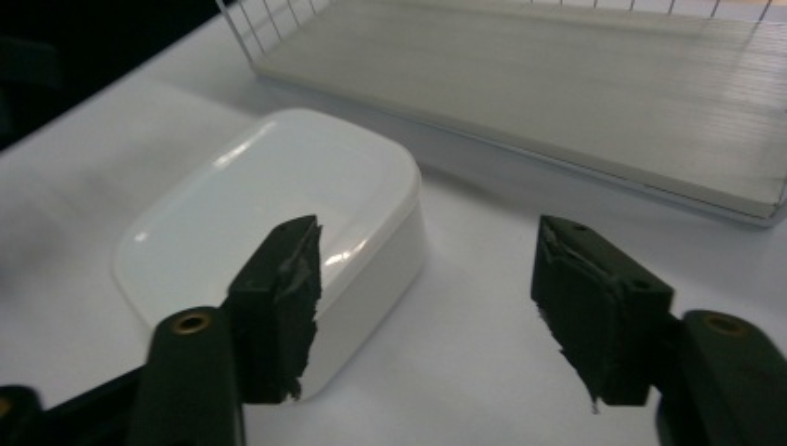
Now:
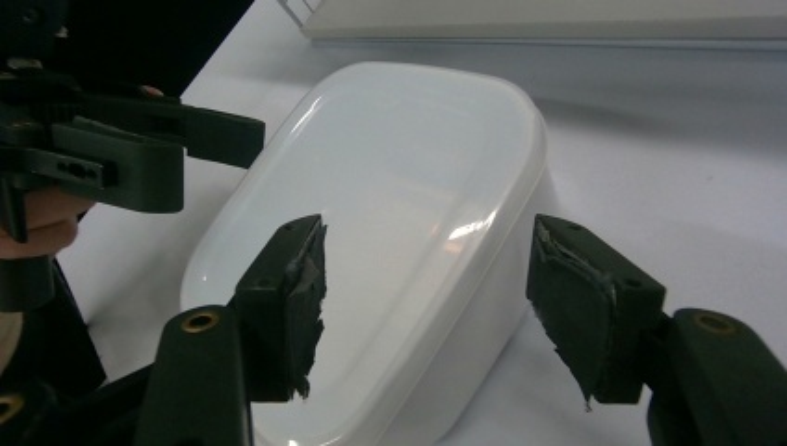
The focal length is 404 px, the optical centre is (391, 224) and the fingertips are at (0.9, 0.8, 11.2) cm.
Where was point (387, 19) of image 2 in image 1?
[326, 78]
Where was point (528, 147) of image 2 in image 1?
[406, 192]
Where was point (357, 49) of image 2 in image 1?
[296, 94]
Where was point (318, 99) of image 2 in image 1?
[262, 129]
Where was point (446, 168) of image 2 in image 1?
[347, 198]
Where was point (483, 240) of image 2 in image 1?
[358, 254]
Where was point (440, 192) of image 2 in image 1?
[339, 214]
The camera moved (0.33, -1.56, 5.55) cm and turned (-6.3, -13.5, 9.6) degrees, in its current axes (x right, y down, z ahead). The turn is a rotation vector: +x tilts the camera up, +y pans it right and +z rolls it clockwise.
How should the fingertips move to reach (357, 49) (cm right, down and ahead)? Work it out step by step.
In image 1: (296, 94)
Lens distortion: small, but the shift is too small to rely on once the turn is undone
Depth ≈ 29.4 cm
Right of the camera = (x - centre x) * depth / focal length = (357 - 391) * 29.4 / 404 = -2.5 cm
Down from the camera = (y - centre y) * depth / focal length = (49 - 224) * 29.4 / 404 = -12.7 cm
From the fingertips = (right, down, depth) - fingertips = (-2.5, -12.7, 29.4) - (0.9, 0.8, 11.2) = (-3.4, -13.5, 18.2) cm
Is that point where the fingertips would close? no
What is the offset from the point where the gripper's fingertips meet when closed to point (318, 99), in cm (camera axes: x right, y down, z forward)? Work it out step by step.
In image 1: (262, 129)
Lens distortion: small
Corrected for the turn = (262, 129) rotated by (6.3, 13.5, -9.6) degrees = (342, 102)
Disparity in x = 342 - 318 = 24 px
Pixels from centre = 342 - 391 = -49 px
Depth = (focal length * move right - pixels from centre * move ahead) / disparity = (404 * 0.33 - (-49) * 5.55) / 24 = (133.32 - (-271.95)) / 24 = 405.27 / 24 = 16.9 cm
Right of the camera = (x - centre x) * depth / focal length = (318 - 391) * 16.9 / 404 = -3.1 cm
Down from the camera = (y - centre y) * depth / focal length = (99 - 224) * 16.9 / 404 = -5.2 cm
From the fingertips = (right, down, depth) - fingertips = (-3.1, -5.2, 16.9) - (0.9, 0.8, 11.2) = (-4.0, -6.0, 5.7) cm
Is that point where the fingertips would close? no
